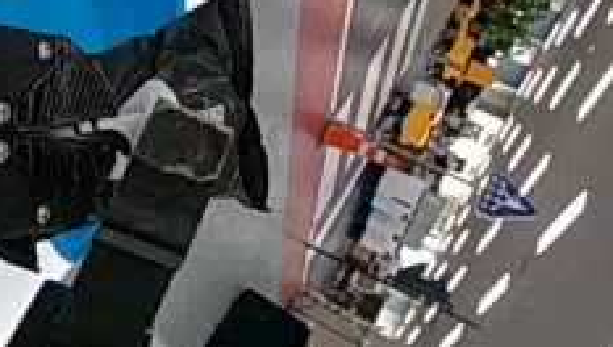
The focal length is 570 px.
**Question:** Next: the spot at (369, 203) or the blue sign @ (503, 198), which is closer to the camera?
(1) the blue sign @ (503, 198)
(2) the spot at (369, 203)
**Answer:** 1

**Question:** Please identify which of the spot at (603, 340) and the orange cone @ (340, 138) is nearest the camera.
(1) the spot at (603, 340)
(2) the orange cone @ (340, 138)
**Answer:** 1

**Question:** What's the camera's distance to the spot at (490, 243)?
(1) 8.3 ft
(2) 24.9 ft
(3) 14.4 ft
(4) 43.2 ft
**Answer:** 2

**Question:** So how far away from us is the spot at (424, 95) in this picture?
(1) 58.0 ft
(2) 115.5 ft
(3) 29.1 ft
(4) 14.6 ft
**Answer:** 3

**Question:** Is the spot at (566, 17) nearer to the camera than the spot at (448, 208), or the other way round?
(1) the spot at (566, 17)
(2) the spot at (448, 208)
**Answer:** 2

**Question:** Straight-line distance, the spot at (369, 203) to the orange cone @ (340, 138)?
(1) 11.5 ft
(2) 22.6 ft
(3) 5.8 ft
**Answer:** 1

